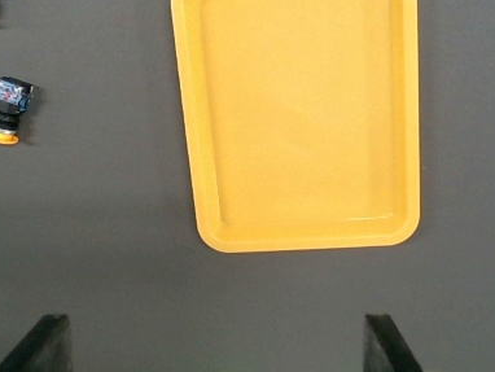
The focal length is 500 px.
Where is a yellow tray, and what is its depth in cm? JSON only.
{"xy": [298, 47], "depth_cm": 57.7}
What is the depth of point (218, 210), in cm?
63.2
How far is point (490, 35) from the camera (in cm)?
55.6
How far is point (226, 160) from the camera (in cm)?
61.9
